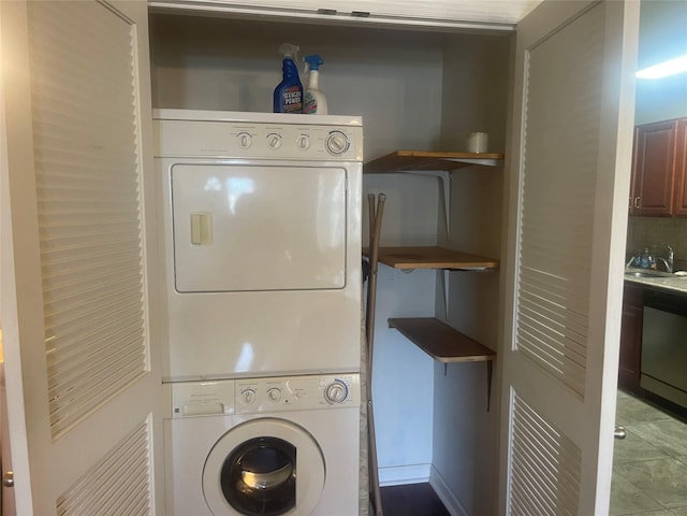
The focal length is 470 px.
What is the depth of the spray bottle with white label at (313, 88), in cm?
173.8
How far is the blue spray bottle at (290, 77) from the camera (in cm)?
173.3
